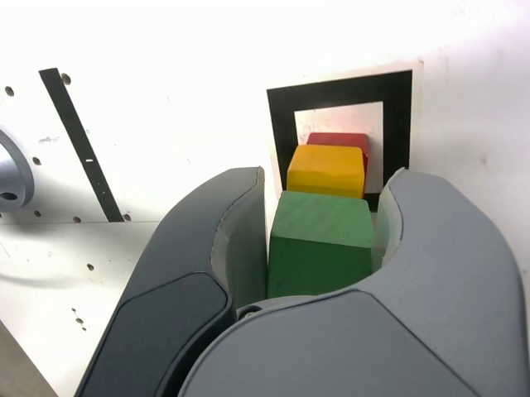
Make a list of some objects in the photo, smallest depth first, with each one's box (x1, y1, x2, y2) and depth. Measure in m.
- yellow block: [287, 145, 365, 198], 0.170 m
- red block: [307, 132, 369, 175], 0.224 m

